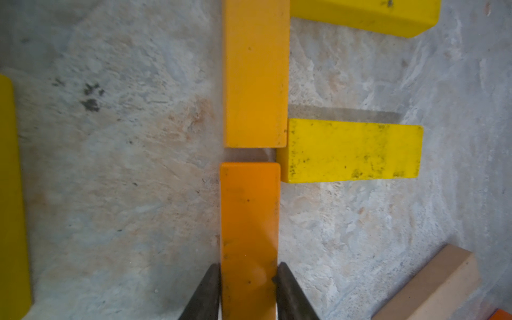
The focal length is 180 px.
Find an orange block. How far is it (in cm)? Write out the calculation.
Position in the image: (248, 184)
Edges: (221, 241), (278, 241)
Apparent size = 278 - 221 = 57 px
Actual size: about 2.6 cm
Depth = focal length * actual size / apparent size = 180 * 2.6 / 57 = 8.2 cm
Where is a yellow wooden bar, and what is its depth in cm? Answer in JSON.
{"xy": [333, 150], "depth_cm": 9.1}
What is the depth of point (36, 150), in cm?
7.2
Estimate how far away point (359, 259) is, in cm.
12.1
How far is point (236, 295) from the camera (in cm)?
8.2
